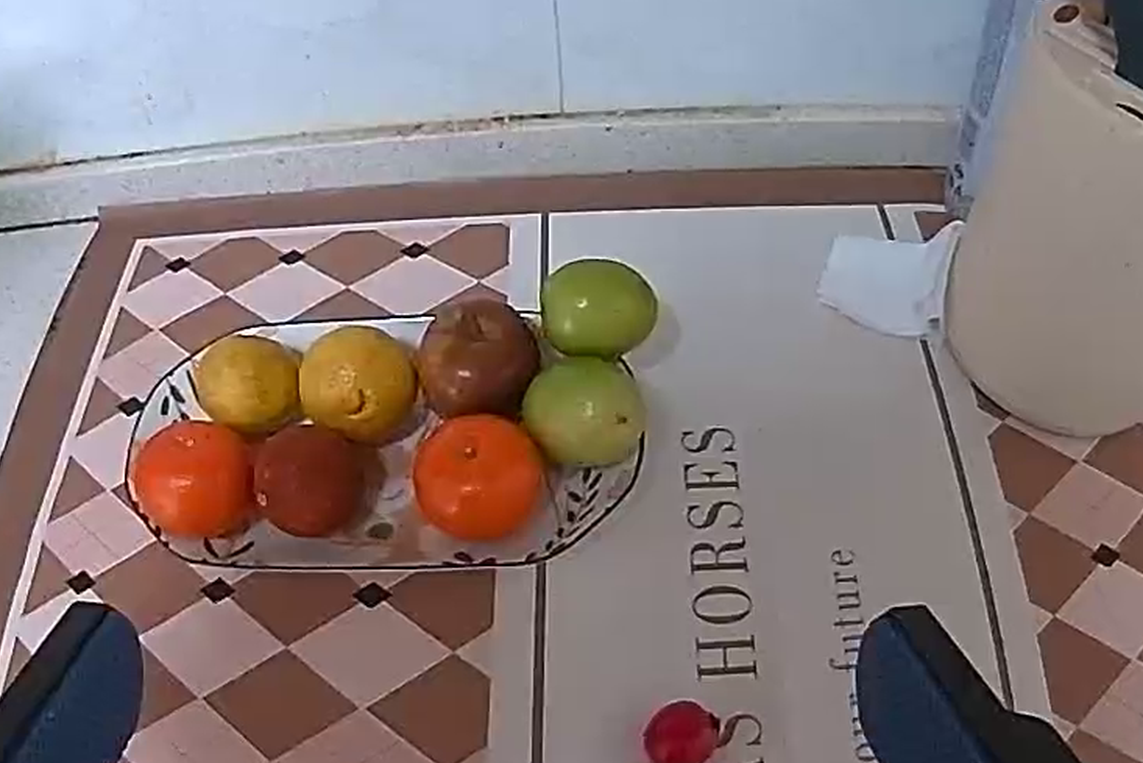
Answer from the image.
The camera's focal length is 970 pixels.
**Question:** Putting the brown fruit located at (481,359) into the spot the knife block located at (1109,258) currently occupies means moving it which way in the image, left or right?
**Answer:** Right

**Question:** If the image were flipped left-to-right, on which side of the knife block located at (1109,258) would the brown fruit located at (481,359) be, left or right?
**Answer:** Right

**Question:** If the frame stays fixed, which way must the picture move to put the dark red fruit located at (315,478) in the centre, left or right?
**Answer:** Right

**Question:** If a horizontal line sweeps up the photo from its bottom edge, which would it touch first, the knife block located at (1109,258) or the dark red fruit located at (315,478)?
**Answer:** The dark red fruit

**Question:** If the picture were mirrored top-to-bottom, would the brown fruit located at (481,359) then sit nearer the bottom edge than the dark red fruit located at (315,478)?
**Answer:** Yes

